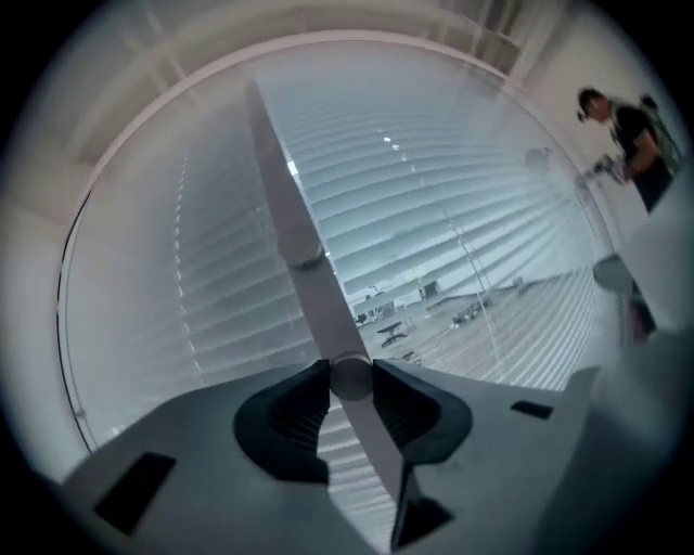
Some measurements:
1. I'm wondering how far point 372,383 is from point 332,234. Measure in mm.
142 millimetres
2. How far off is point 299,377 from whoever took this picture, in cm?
6.9 centimetres
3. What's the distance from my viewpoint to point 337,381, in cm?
9.4 centimetres
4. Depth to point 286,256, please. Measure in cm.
10.9 centimetres
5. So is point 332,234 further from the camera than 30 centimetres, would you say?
No
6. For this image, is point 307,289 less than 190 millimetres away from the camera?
Yes
